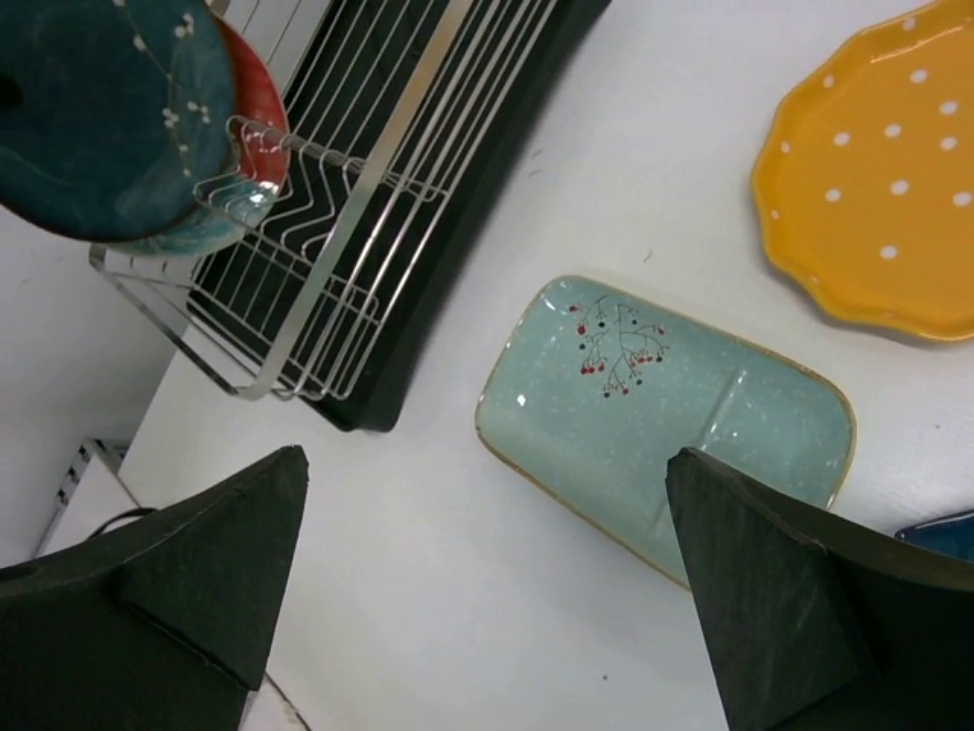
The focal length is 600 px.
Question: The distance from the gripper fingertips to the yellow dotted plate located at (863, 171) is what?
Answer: 31.2 centimeters

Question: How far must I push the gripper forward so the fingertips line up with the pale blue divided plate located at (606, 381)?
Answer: 16.9 centimeters

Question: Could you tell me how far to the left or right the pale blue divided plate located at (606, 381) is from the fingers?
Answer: 7.5 centimeters right

